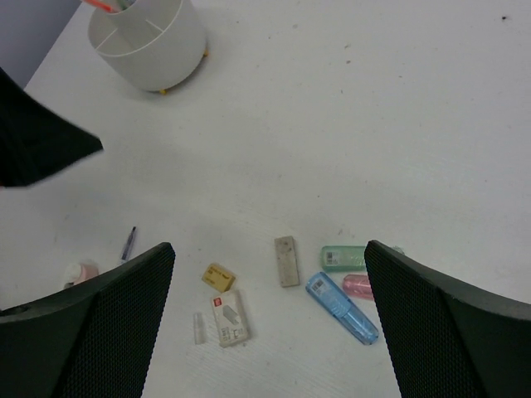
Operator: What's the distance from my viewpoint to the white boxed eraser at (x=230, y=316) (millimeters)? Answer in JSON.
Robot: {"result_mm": 348}
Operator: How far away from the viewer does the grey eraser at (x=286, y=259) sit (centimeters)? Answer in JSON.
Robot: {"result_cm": 35.9}
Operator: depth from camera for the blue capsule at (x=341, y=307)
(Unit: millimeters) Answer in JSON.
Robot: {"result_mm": 324}
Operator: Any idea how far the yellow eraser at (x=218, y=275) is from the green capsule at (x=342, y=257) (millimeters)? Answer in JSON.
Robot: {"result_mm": 139}
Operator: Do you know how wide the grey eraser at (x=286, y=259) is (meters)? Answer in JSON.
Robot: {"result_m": 0.022}
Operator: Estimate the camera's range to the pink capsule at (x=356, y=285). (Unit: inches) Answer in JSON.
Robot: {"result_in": 13.0}
